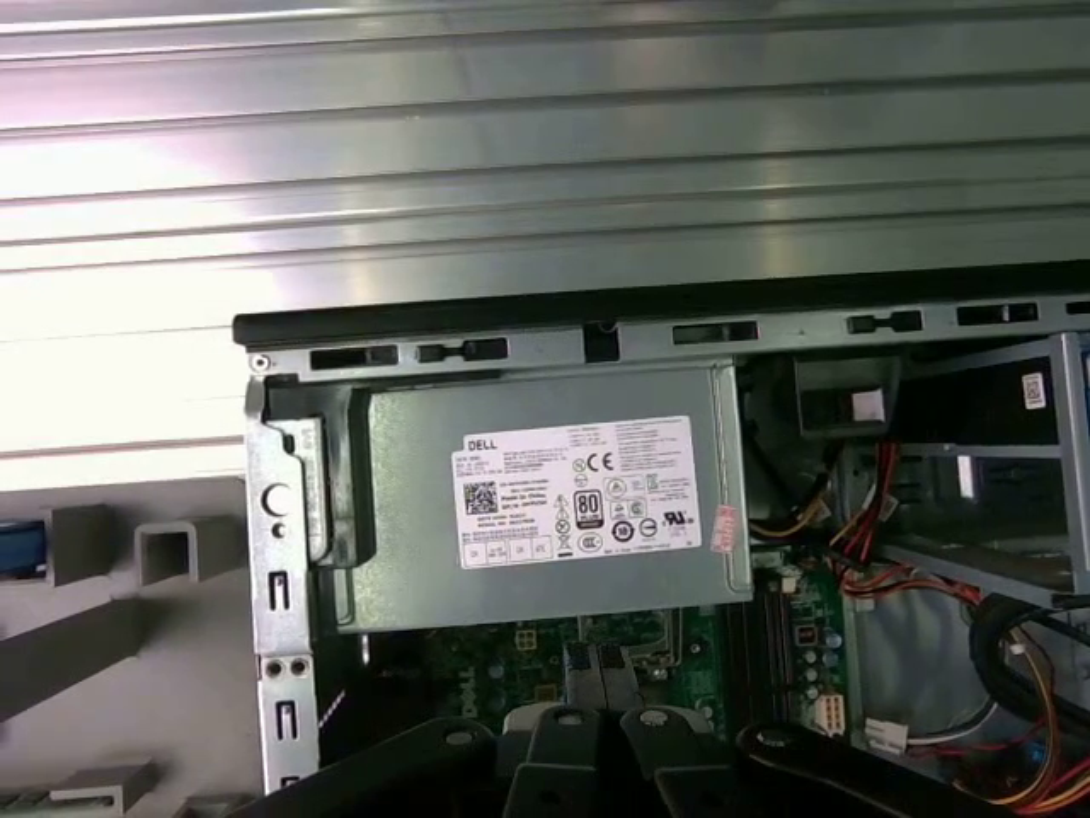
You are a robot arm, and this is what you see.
### how long is the white label seen at 591,489
(1) 77 millimetres
(2) 49 millimetres
1

### Wider than 19 millimetres? I mean the white label seen at 591,489.
(1) No
(2) Yes
2

